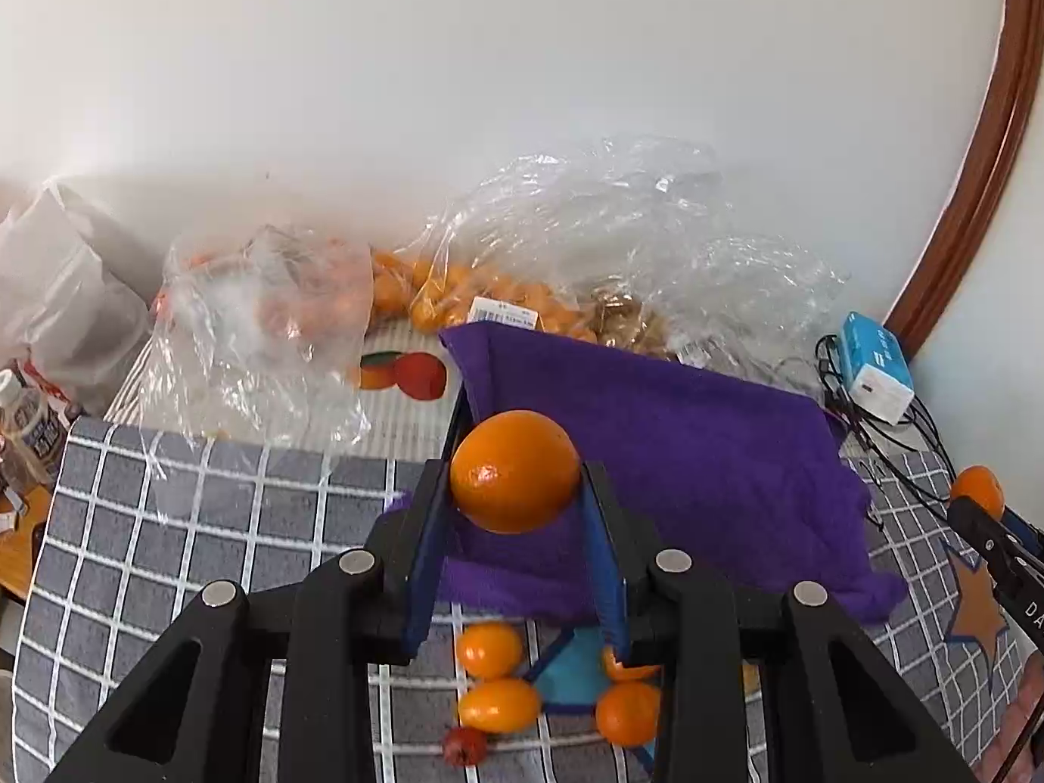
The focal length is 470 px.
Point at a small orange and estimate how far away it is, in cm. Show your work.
Location: (514, 473)
Edges: (469, 518), (560, 427)
Size in the image = sqrt((560 - 469)^2 + (518 - 427)^2) = 129 px
Physical size ≈ 3.1 cm
Distance from the camera = focal length * physical size / size in the image = 470 * 3.1 / 129 = 11.3 cm
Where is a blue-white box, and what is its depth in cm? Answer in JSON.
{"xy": [875, 374], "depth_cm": 42.2}
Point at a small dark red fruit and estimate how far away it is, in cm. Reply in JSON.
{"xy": [464, 746], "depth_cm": 16.3}
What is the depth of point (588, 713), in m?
0.199
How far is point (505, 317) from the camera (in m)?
0.386
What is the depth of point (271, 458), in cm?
26.8
